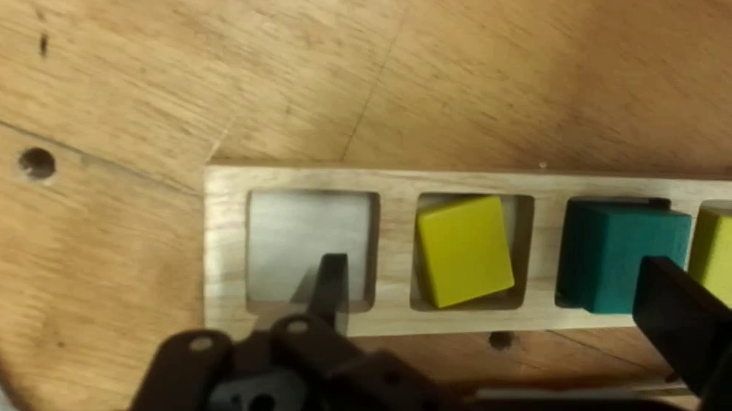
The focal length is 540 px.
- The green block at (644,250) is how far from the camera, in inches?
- I'd estimate 6.3 in.
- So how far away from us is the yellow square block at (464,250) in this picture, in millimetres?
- The yellow square block at (464,250) sits about 166 mm away.
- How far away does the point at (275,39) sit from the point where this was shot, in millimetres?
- 160 mm or so.
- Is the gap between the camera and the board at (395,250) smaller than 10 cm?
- No.
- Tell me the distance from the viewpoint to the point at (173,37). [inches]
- About 6.1 in.
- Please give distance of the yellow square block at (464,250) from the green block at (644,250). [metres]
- About 0.055 m.
